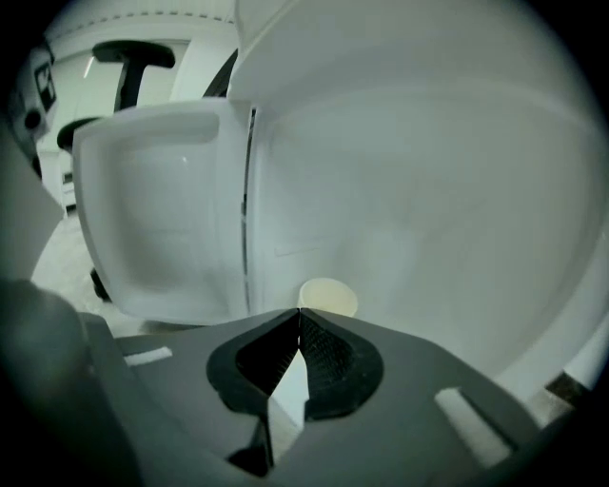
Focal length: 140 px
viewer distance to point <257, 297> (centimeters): 19.8
